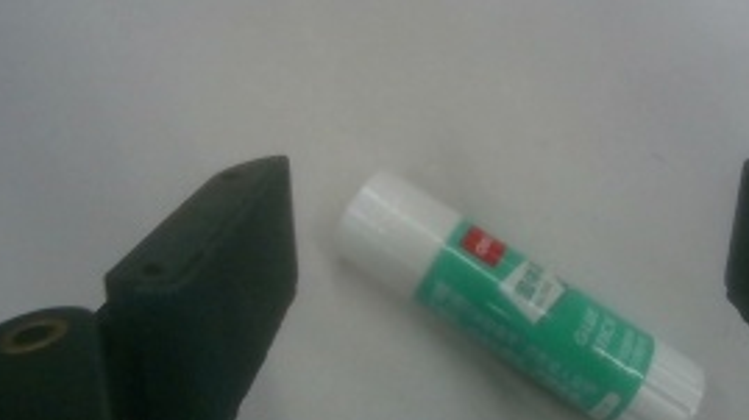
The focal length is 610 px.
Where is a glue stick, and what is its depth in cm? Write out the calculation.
Location: (522, 310)
Endpoints: (495, 352), (547, 270)
Size in pixels = sqrt((547 - 495)^2 + (352 - 270)^2) = 97 px
Actual size: about 2.4 cm
Depth = focal length * actual size / size in pixels = 610 * 2.4 / 97 = 15.1 cm
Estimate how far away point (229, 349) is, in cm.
7.4
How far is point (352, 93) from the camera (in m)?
0.191
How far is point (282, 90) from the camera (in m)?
0.189
